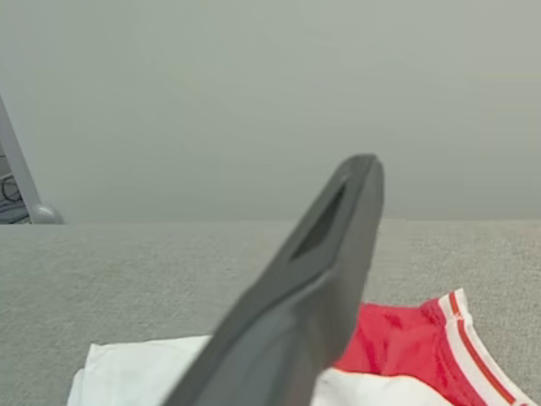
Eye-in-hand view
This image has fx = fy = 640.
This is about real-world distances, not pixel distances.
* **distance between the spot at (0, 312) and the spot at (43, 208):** 50.9cm.
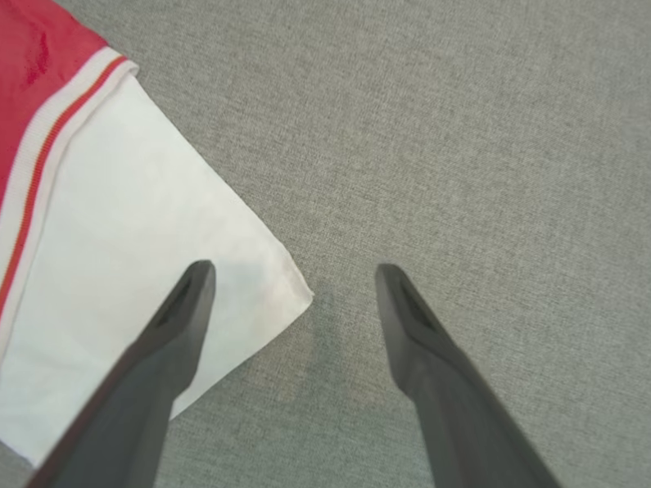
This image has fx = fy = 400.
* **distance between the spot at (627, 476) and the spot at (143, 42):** 29.9cm.
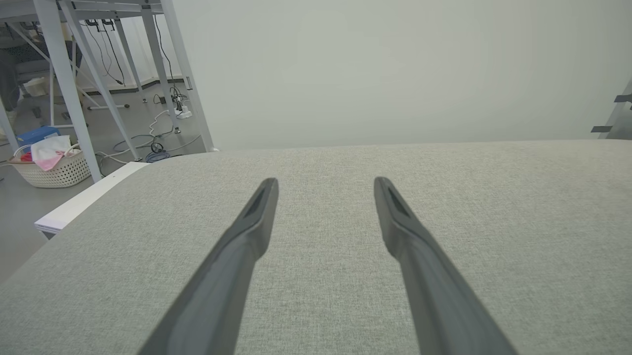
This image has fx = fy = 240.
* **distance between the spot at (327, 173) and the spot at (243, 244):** 29.1cm.
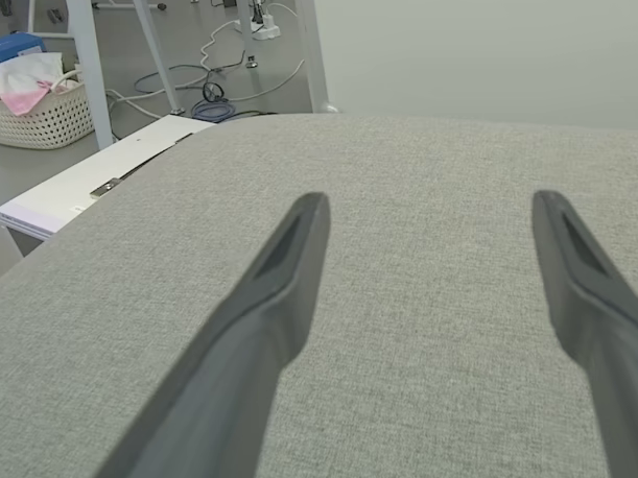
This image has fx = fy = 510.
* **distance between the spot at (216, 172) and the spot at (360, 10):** 36.6cm.
